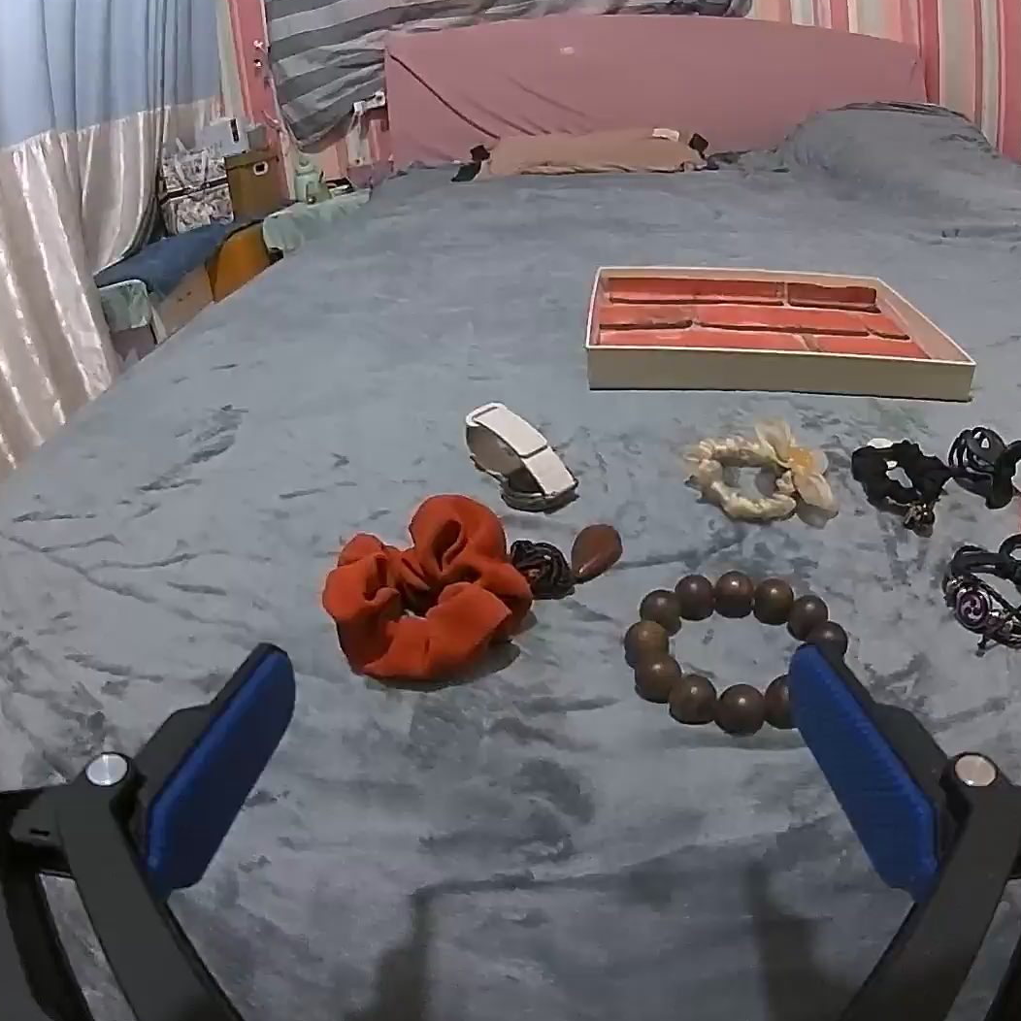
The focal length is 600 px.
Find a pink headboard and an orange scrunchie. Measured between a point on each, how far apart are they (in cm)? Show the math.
Pink headboard: at (738, 82), depth ~ 167.1 cm
Orange scrunchie: at (463, 586), depth ~ 24.9 cm
Difference across the image ~ 155.4 cm
Depth difference = 167.1 - 24.9 = 142.2 cm
Straight-line distance = sqrt(difference across the image**2 + depth difference**2) = sqrt(155.4**2 + 142.2**2) = 210.6 cm
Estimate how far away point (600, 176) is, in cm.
148.6
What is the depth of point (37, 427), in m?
1.111
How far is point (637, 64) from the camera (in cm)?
169.5
